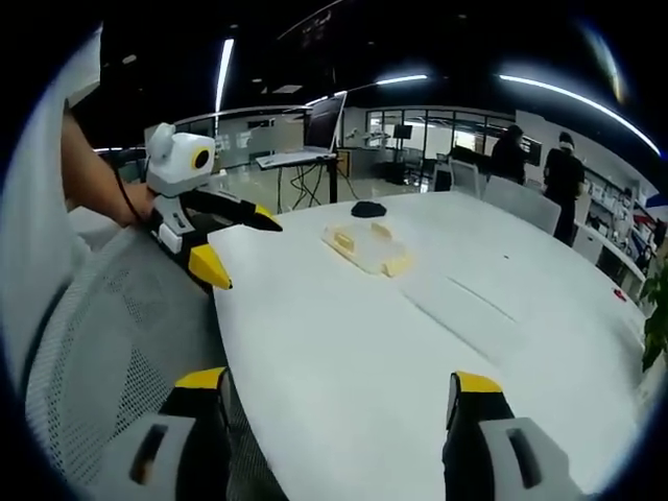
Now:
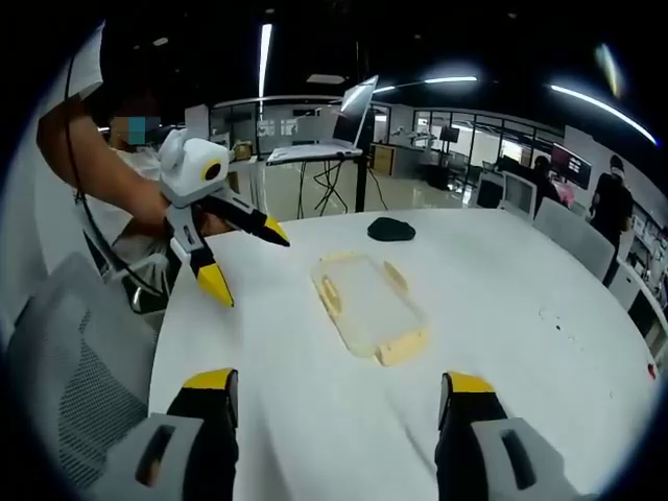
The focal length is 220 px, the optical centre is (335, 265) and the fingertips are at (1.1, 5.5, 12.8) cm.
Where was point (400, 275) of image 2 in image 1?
[385, 229]
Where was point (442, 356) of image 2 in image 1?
[428, 271]
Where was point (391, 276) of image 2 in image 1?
[378, 232]
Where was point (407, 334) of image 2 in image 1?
[400, 259]
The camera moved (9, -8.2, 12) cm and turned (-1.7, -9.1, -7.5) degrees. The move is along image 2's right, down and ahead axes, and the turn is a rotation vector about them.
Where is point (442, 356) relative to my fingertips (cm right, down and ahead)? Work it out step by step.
Match in image 1: (428, 271)
Lens distortion: too large to triangulate
Depth ≈ 21.5 cm
Right of the camera ≈ 12.2 cm
Down from the camera ≈ 10.4 cm
From the fingertips = (right, down, depth) - fingertips = (12.2, 10.4, 21.5) - (1.1, 5.5, 12.8) = (11.1, 4.9, 8.7) cm
Would closing now pinch that exact spot? no
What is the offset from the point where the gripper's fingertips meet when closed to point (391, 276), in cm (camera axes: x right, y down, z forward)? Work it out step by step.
Match in image 1: (378, 232)
Lens distortion: small
Without the rotation = (378, 232) rotated by (1.7, 9.1, 7.5) degrees = (421, 232)
Shift in y = 232 - 276 = -44 px
Pixels from centre = 232 - 265 = -33 px
Depth = (focal length * move down - pixels from centre * move ahead) / shift = (220 * (-8.2) - (-33) * 12) / (-44) = (-1804 - (-396)) / (-44) = -1408 / (-44) = 32.0 cm
Right of the camera ≈ 8.4 cm
Down from the camera ≈ 1.6 cm
From the fingertips = (right, down, depth) - fingertips = (8.4, 1.6, 32.0) - (1.1, 5.5, 12.8) = (7.3, -3.9, 19.2) cm
Would closing now pinch that exact spot? no
